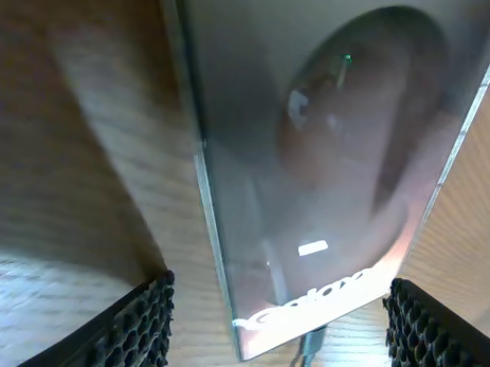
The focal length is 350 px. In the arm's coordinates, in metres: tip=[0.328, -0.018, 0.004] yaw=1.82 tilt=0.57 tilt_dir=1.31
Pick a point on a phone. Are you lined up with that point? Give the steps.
Phone: pixel (336, 177)
Where the gripper would land: (261, 263)
Gap right in the image ~ 0.022 m
Gap up in the image ~ 0.027 m
Image right, in the arm's axes = (cos(yaw), sin(yaw)) = (cos(1.82), sin(1.82)) = (-0.247, 0.969)
Image up, in the arm's axes = (-sin(yaw), cos(yaw)) = (-0.969, -0.247)
Move = gap right * image right + gap up * image up = 0.022 * (-0.247, 0.969) + 0.027 * (-0.969, -0.247) = (-0.032, 0.015) m
Goal = tip + move = (0.328, -0.018) + (-0.032, 0.015) = (0.296, -0.003) m
Length of the move = sqrt((-0.032)**2 + 0.015**2) = 0.035 m
Lined up (within 0.02 m)? 0.035 >= 0.02, so no
